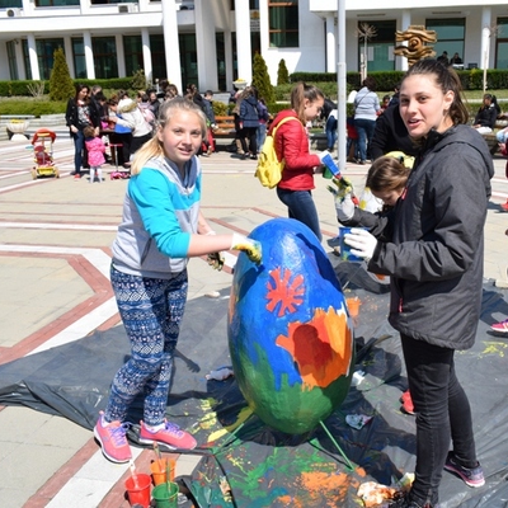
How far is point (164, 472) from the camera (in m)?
2.797
